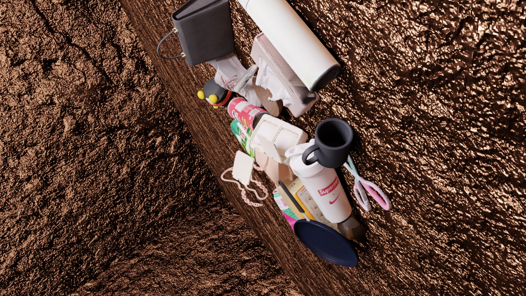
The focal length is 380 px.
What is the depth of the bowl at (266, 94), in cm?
95.7
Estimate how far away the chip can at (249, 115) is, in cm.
111.8
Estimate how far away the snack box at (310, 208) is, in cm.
110.2
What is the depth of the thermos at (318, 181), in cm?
90.5
